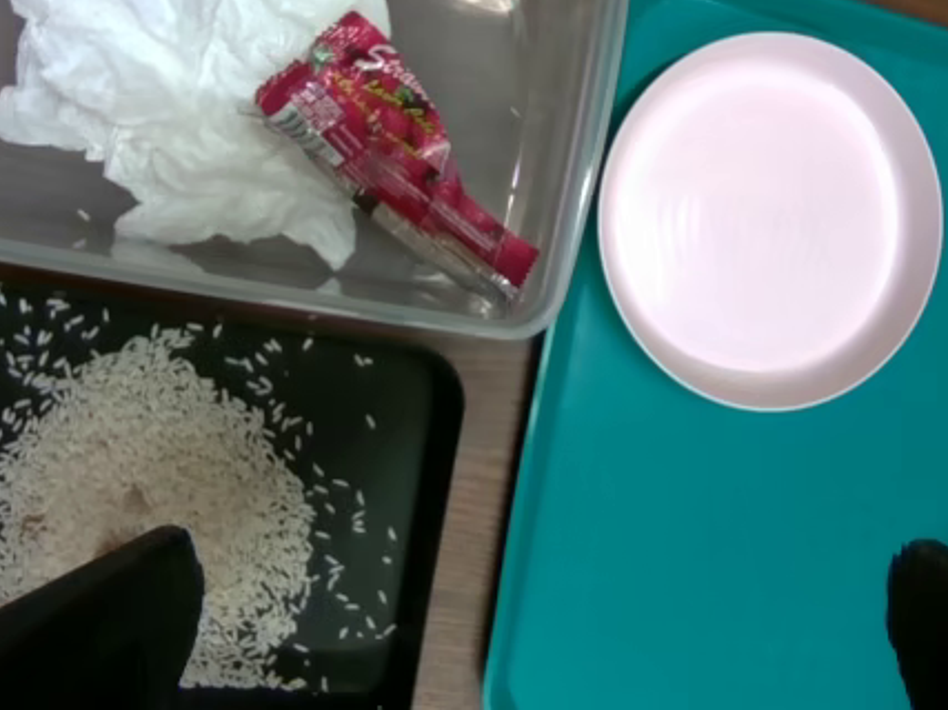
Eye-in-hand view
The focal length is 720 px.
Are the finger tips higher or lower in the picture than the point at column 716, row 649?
higher
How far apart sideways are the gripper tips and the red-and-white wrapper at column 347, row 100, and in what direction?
81 millimetres left
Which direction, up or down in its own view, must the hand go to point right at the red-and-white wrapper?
up
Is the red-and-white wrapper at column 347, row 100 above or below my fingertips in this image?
above
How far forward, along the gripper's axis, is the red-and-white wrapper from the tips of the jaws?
approximately 230 millimetres
